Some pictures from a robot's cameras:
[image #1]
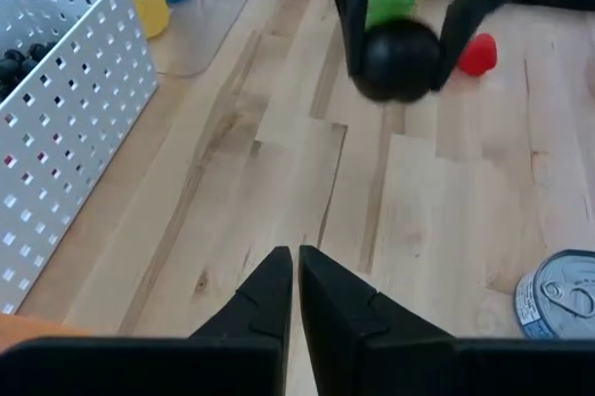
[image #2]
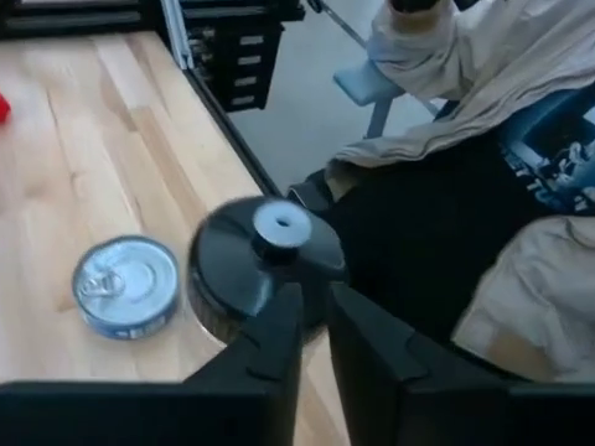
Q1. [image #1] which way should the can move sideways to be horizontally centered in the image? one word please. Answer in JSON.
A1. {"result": "left"}

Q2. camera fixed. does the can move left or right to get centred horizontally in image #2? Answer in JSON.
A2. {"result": "right"}

